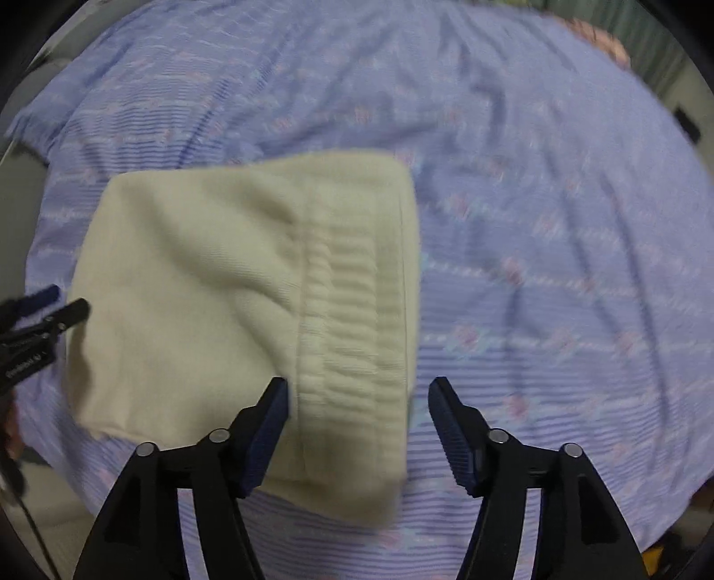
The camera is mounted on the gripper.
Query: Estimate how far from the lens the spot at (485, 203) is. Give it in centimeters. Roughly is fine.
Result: Approximately 20 cm.
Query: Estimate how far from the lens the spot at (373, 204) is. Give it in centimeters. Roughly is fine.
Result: Approximately 14 cm.
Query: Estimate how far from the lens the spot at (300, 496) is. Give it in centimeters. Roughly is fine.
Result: Approximately 13 cm.
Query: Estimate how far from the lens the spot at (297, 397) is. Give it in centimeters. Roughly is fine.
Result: Approximately 12 cm.
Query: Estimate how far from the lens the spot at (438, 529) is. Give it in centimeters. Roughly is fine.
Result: Approximately 15 cm.
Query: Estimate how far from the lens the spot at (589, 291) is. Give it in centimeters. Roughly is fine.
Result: Approximately 18 cm.
